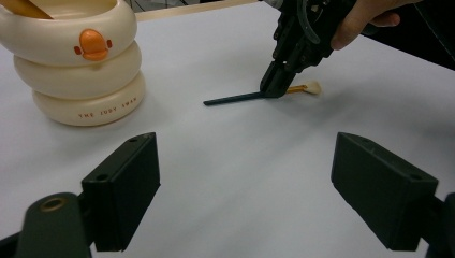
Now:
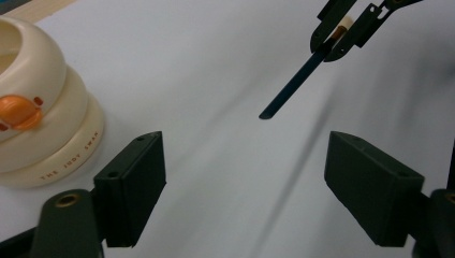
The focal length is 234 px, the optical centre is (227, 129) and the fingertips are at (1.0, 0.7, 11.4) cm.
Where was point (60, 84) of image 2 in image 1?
[126, 44]
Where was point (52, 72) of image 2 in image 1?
[125, 31]
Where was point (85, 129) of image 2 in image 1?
[128, 91]
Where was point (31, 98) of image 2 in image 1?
[106, 39]
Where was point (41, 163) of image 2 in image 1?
[83, 104]
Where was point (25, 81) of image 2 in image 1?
[106, 27]
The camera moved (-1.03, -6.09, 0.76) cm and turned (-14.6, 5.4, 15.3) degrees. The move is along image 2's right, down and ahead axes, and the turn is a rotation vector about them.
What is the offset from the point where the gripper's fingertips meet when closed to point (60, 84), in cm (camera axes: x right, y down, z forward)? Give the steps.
In image 1: (126, 44)
Lens distortion: small
With the camera's turn undone = (126, 44) rotated by (14.6, -5.4, -15.3) degrees = (52, 2)
Disparity in y = 2 − 84 = -82 px
Pixels from centre = 2 − 129 = -127 px
Depth = (focal length × move down − pixels from centre × move ahead) / disparity = (234 × (-6.09) − (-127) × 0.76) / (-82) = (-1425.06 − (-96.52)) / (-82) = -1328.54 / (-82) = 16.2 cm
Right of the camera = (x − centre x) × depth / focal length = (60 − 227) × 16.2 / 234 = -11.6 cm
Down from the camera = (y − centre y) × depth / focal length = (84 − 129) × 16.2 / 234 = -3.1 cm
From the fingertips = (right, down, depth) − fingertips = (-11.6, -3.1, 16.2) − (1.0, 0.7, 11.4) = (-12.6, -3.8, 4.8) cm
Between the fingers? no
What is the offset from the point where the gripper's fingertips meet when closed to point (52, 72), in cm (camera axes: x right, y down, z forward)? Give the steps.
In image 1: (125, 31)
Lens distortion: small
With the camera's turn undone = (125, 31) rotated by (14.6, -5.4, -15.3) degrees = (44, -14)
Disparity in y = -14 − 72 = -86 px
Pixels from centre = -14 − 129 = -143 px
Depth = (focal length × move down − pixels from centre × move ahead) / disparity = (234 × (-6.09) − (-143) × 0.76) / (-86) = (-1425.06 − (-108.68)) / (-86) = -1316.38 / (-86) = 15.3 cm
Right of the camera ≈ -11.6 cm
Down from the camera ≈ -3.8 cm
From the fingertips = (right, down, depth) − fingertips = (-11.6, -3.8, 15.3) − (1.0, 0.7, 11.4) = (-12.6, -4.5, 3.9) cm
Between the fingers? no
